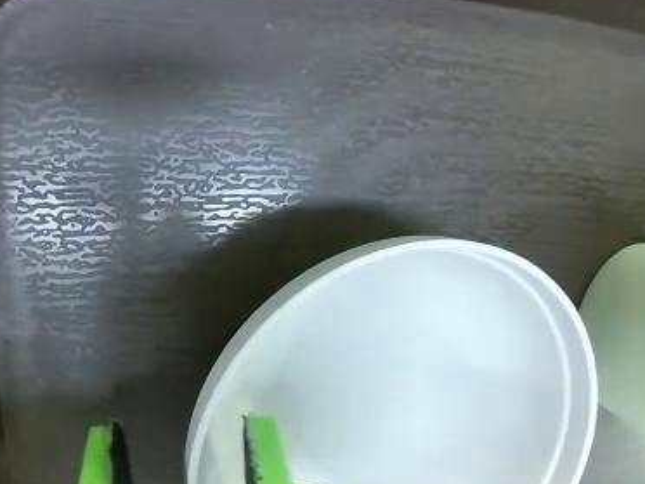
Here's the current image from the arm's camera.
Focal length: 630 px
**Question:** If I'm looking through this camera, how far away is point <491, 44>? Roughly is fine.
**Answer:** 20 centimetres

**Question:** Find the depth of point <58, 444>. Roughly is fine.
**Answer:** 17 centimetres

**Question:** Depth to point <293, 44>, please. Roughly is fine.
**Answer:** 18 centimetres

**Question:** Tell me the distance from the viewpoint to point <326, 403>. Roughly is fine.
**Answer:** 17 centimetres

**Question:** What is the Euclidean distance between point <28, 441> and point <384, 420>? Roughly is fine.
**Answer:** 11 centimetres

